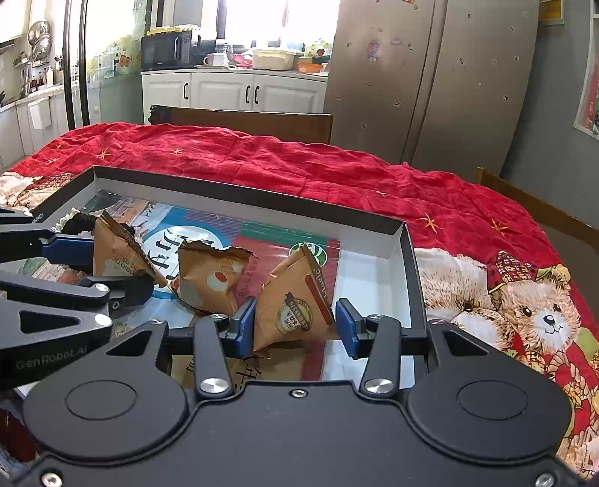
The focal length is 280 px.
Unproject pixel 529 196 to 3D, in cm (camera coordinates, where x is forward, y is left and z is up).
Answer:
(46.9, -52.1, 10.2)

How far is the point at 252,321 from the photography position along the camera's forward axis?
0.115 meters

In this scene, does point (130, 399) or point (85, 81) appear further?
point (85, 81)

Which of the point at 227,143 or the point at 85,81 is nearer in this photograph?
the point at 227,143

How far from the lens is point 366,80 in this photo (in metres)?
1.008

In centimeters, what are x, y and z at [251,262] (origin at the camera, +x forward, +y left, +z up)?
(20.4, 3.5, -1.4)

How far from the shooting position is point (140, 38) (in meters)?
1.422

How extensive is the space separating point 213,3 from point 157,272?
2.294 meters

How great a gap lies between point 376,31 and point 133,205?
3.740ft

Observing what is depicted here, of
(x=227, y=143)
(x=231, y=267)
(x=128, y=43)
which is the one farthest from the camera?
(x=128, y=43)

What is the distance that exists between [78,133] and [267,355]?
1.953 feet

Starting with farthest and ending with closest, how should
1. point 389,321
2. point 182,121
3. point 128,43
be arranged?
point 128,43, point 182,121, point 389,321

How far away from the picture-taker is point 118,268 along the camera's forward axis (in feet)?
0.461

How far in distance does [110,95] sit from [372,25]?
5.737 ft

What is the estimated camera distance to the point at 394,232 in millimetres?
219

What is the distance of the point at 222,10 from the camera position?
1.513m

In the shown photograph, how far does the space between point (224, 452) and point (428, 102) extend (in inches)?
50.19

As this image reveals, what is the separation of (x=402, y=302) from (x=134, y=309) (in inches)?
6.91

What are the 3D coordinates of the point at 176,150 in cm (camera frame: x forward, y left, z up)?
(35.3, 17.3, 13.0)

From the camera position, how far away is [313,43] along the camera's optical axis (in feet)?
4.691

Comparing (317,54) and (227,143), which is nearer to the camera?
(227,143)

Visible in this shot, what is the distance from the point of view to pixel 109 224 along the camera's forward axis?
0.447 ft

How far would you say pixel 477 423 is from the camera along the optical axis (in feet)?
0.125
